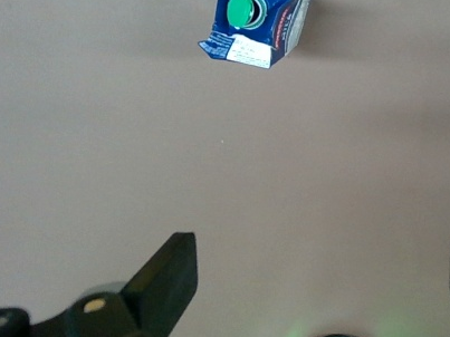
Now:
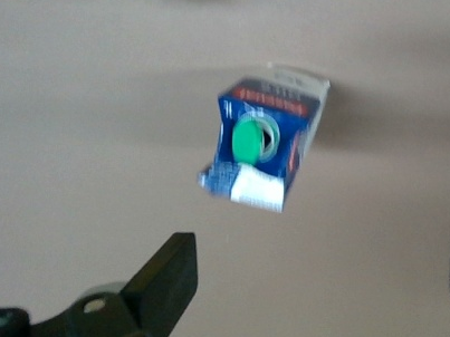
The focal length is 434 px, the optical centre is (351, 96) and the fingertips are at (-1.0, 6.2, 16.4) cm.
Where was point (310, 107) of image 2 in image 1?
out of view
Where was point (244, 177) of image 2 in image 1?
[238, 44]
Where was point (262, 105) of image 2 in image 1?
out of view
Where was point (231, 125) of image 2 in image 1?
out of view
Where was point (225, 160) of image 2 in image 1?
[221, 30]
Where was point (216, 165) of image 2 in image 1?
[214, 35]
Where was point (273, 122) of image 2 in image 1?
out of view
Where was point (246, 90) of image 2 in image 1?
out of view
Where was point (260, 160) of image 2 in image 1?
[250, 26]
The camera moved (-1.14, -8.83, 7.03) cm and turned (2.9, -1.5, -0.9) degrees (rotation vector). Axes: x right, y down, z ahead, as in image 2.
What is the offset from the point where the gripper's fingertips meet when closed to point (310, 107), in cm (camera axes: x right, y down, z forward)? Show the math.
Same point in image 1: out of view, so can't triangulate
Depth by eye ≈ 36.4 cm
Right of the camera = (x - centre x) × depth / focal length = (310 - 351) × 36.4 / 434 = -3.4 cm
Down from the camera = (y - centre y) × depth / focal length = (107 - 96) × 36.4 / 434 = 0.9 cm
Offset = (right, down, depth) - fingertips = (-3.4, 0.9, 36.4) - (-1.0, 6.2, 16.4) = (-2.4, -5.3, 20.0) cm
If I closed now, would that point be between the fingertips? no
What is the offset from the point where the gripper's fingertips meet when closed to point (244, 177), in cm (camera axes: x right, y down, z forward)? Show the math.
Same point in image 1: (238, 44)
Lens distortion: small
Without the rotation = (238, 44) rotated by (-2.9, 1.5, 0.9) degrees = (251, 65)
Parallax in y = 65 - 177 = -112 px
Pixels from centre = 65 - 96 = -31 px
Depth = (focal length × move down - pixels from centre × move ahead) / parallax = (434 × (-8.83) - (-31) × 7.03) / (-112) = (-3832.22 - (-217.93)) / (-112) = -3614.29 / (-112) = 32.3 cm
Right of the camera = (x - centre x) × depth / focal length = (244 - 351) × 32.3 / 434 = -8.0 cm
Down from the camera = (y - centre y) × depth / focal length = (177 - 96) × 32.3 / 434 = 6.0 cm
Offset = (right, down, depth) - fingertips = (-8.0, 6.0, 32.3) - (-1.0, 6.2, 16.4) = (-7.0, -0.2, 15.9) cm
If I closed now, would that point be between the fingertips? no
